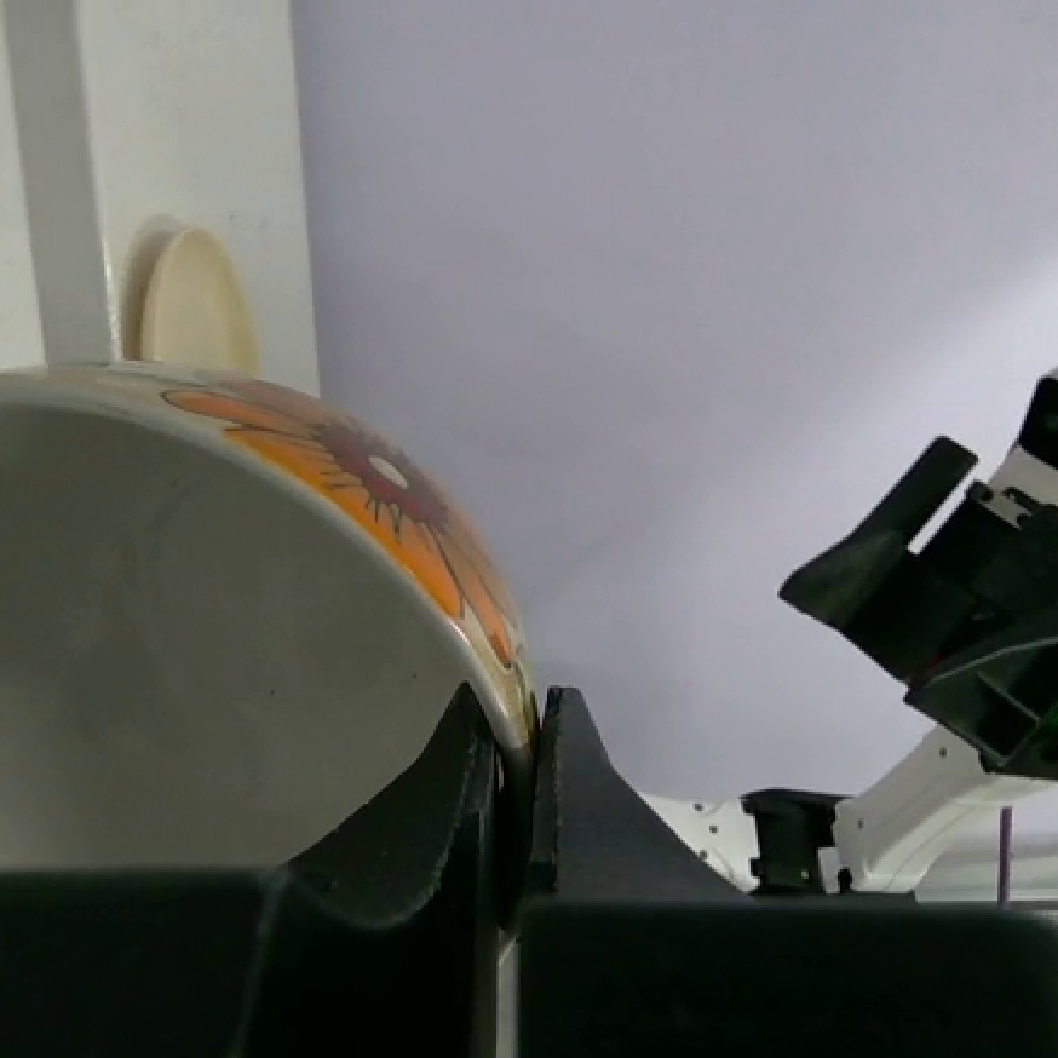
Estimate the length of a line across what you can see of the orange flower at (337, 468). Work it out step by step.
Real size ≈ 4.9 cm
Edges: (229, 383), (511, 604)
Size in the image = √((511 − 229)² + (604 − 383)²) = 358 px
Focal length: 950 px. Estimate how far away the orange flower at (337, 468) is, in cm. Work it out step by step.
Distance from the camera = focal length × real size / size in the image = 950 × 4.9 / 358 = 13.0 cm
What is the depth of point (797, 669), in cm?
93.1
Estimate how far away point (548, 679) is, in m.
0.924
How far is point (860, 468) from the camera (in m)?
0.879
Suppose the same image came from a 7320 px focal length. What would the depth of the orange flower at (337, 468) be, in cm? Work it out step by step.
Distance from the camera = focal length × real size / size in the image = 7320 × 4.9 / 358 = 100.2 cm
